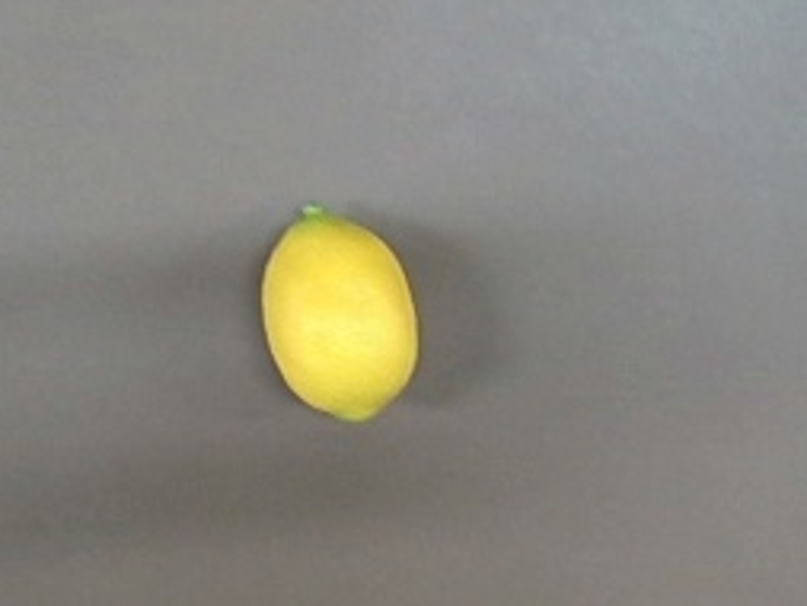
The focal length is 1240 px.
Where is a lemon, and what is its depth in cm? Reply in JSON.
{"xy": [336, 314], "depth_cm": 50.1}
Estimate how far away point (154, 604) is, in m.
0.595
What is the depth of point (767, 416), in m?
0.555
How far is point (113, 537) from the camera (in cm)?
59.0
